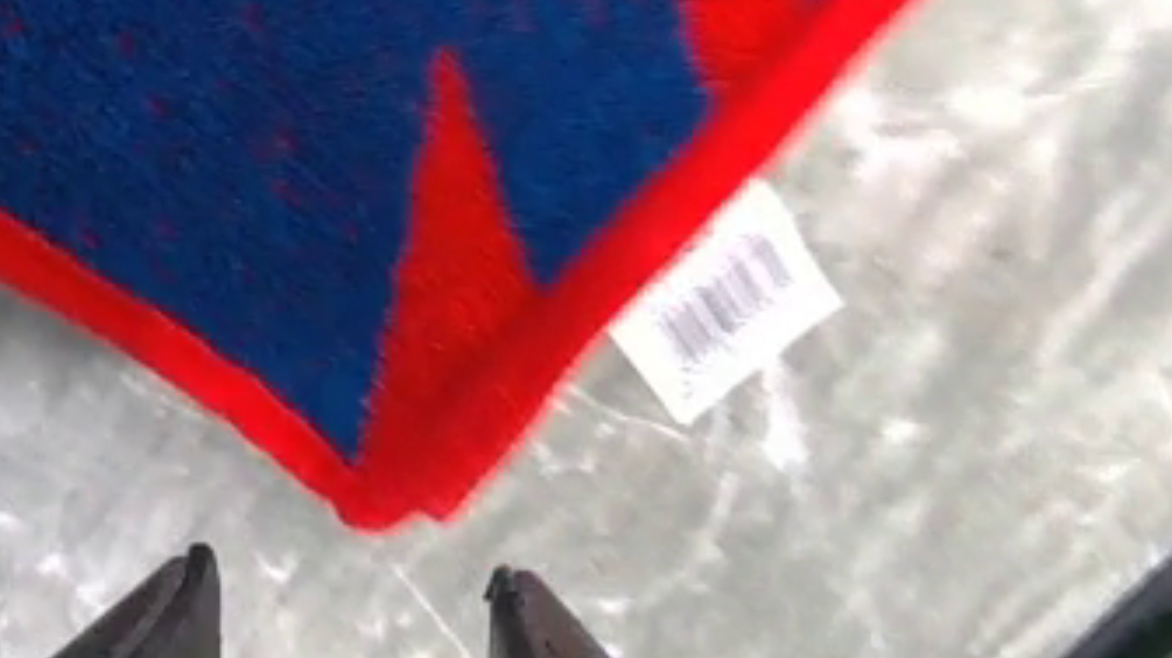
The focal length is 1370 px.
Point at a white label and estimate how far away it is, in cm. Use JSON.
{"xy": [722, 302], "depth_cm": 20.4}
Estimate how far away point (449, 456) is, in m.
0.178
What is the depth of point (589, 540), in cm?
22.2
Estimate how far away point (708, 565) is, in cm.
23.7
